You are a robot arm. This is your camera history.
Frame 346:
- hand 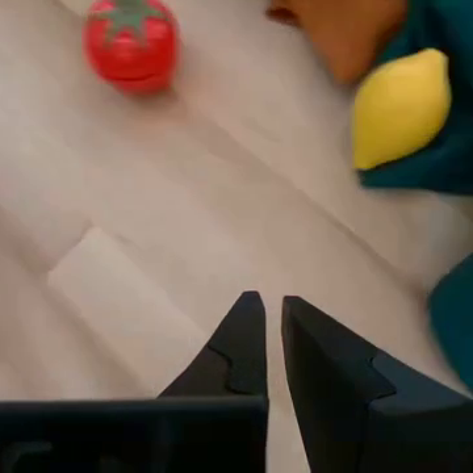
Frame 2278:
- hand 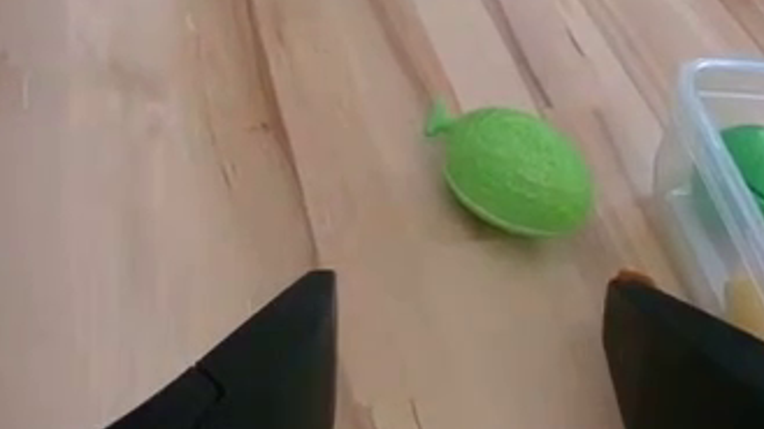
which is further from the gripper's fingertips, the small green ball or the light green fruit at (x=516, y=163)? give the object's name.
The small green ball
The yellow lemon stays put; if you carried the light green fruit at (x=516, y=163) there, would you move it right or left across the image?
Right
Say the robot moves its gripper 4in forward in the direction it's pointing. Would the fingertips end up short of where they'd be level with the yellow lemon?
Yes
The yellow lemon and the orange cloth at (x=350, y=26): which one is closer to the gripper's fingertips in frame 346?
The yellow lemon
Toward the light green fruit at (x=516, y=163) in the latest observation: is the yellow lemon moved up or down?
Up
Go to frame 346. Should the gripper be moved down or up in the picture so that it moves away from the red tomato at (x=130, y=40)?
Down
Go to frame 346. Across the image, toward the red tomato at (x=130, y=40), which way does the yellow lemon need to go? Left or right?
Left
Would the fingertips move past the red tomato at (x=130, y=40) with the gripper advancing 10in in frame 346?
Yes
